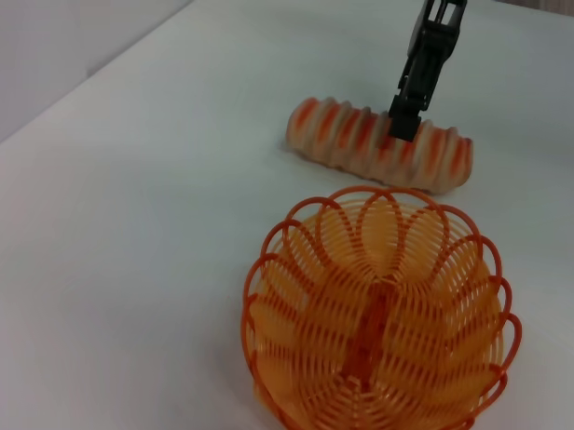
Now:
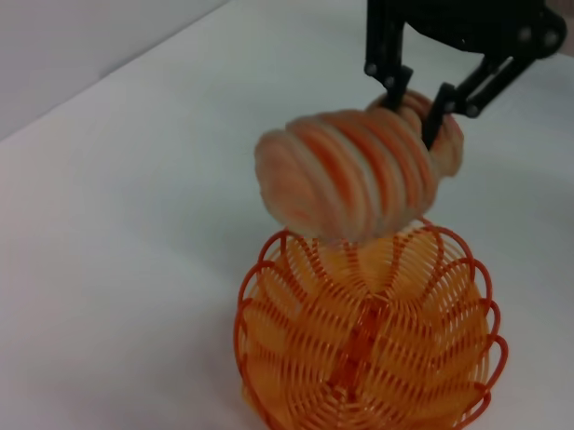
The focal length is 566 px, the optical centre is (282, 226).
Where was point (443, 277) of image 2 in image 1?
[450, 256]
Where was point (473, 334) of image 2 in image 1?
[485, 313]
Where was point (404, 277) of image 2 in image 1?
[411, 259]
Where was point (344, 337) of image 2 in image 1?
[354, 325]
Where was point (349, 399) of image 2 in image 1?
[363, 389]
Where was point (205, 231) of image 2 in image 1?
[206, 225]
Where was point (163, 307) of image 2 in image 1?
[169, 307]
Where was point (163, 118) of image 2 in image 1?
[155, 112]
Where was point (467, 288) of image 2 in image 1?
[476, 266]
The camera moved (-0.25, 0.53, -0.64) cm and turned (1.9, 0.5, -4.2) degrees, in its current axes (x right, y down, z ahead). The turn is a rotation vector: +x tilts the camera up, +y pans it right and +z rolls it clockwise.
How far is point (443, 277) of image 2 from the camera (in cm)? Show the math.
Same point in image 1: (450, 256)
Lens distortion: small
With the camera's turn undone = (450, 256) rotated by (-1.9, -0.5, 4.2) degrees = (442, 287)
Parallax in y = 287 - 277 = 10 px
Pixels from centre = 287 - 226 = 61 px
Depth = (focal length × move down - pixels from centre × move ahead) / parallax = (566 × 0.53 - 61 × (-0.64)) / 10 = (299.98 - (-39.04)) / 10 = 339.02 / 10 = 33.9 cm
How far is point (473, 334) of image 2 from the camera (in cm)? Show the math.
Same point in image 1: (485, 313)
Lens distortion: small
With the camera's turn undone = (485, 313) rotated by (-1.9, -0.5, 4.2) degrees = (473, 347)
Parallax in y = 347 - 334 = 13 px
Pixels from centre = 347 - 226 = 121 px
Depth = (focal length × move down - pixels from centre × move ahead) / parallax = (566 × 0.53 - 121 × (-0.64)) / 13 = (299.98 - (-77.44)) / 13 = 377.42 / 13 = 29.0 cm
